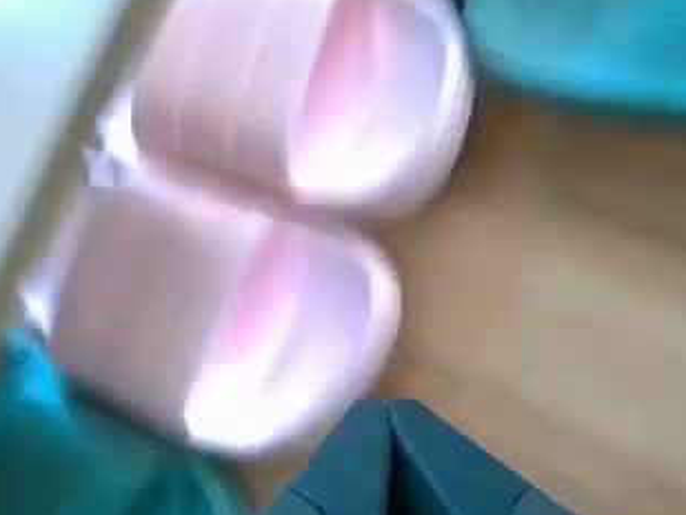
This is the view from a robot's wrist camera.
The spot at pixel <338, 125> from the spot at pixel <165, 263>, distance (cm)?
8.4 cm
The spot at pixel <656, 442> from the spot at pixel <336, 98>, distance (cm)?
16.5 cm
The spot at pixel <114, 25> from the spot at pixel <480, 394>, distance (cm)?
16.5 cm
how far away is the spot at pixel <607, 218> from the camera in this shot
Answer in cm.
24.7 cm
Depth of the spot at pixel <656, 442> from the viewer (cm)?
21.9 cm
